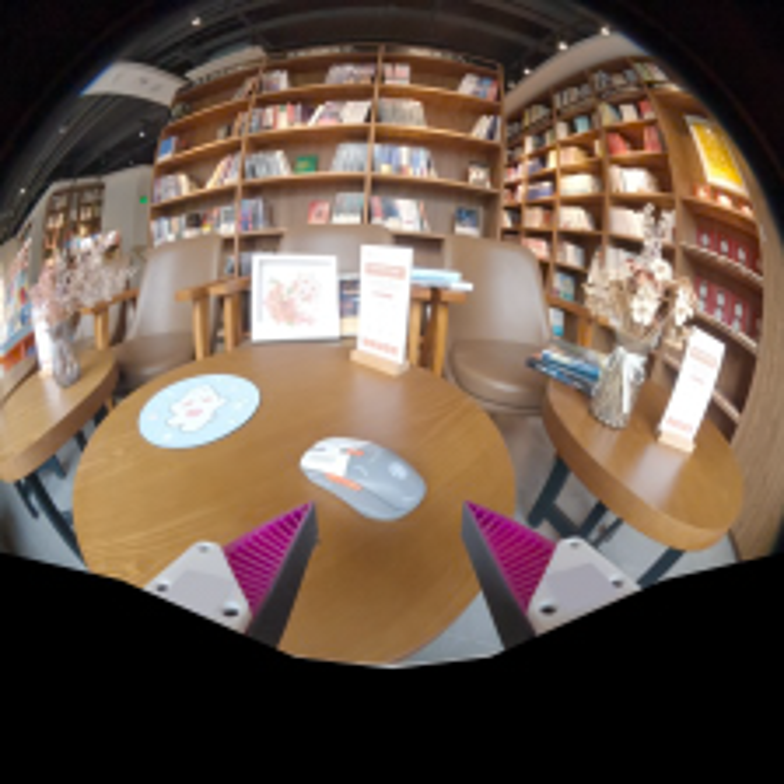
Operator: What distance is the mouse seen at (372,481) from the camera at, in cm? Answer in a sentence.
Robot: The range from the camera to the mouse seen at (372,481) is 26.9 cm.
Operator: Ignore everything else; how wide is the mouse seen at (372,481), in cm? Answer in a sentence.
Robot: The real-world width of the mouse seen at (372,481) is close to 6.1 cm.
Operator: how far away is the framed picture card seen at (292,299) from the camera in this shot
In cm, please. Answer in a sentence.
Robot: The framed picture card seen at (292,299) has a depth from the camera of 91.8 cm.
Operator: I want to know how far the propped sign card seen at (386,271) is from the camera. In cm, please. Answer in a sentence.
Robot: Measured from the camera, the propped sign card seen at (386,271) is 48.2 cm away.
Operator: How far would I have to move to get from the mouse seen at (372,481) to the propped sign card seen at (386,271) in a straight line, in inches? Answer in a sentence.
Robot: The propped sign card seen at (386,271) lies at a distance from the mouse seen at (372,481) of about 13.8 in.
